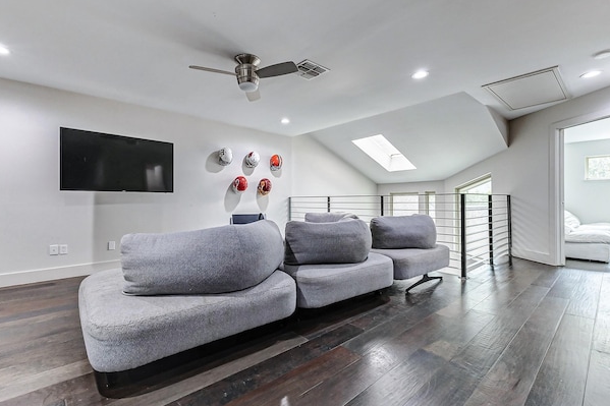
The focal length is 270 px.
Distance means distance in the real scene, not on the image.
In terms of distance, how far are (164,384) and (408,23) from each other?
9.56 ft

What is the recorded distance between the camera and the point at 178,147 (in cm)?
435

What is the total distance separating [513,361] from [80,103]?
5.05 m

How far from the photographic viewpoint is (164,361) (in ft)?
5.30

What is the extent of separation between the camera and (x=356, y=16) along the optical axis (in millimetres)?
2085

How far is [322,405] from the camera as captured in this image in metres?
1.26

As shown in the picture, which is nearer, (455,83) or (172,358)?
(172,358)

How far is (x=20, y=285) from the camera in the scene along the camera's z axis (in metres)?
3.11

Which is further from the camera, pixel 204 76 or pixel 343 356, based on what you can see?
pixel 204 76

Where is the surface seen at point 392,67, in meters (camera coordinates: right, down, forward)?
(0.93, -1.44, 2.91)

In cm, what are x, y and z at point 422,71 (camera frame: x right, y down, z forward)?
(129, -145, 302)

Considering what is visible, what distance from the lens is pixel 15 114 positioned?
3134 millimetres

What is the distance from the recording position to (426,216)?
3292 millimetres

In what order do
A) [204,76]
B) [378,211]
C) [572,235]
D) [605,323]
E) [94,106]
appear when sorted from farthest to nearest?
[378,211], [572,235], [94,106], [204,76], [605,323]

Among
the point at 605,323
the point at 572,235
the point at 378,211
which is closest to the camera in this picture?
the point at 605,323

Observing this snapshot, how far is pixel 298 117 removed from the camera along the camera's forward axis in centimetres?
460

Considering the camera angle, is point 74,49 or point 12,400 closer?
point 12,400

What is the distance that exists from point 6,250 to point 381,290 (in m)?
4.20

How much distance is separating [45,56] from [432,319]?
13.8 feet

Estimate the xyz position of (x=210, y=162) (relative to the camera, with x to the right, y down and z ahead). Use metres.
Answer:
(-1.63, -0.70, 4.70)

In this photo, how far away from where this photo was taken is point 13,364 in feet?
5.22

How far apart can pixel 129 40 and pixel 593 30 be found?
3886 mm

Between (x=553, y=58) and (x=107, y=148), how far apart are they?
512 cm
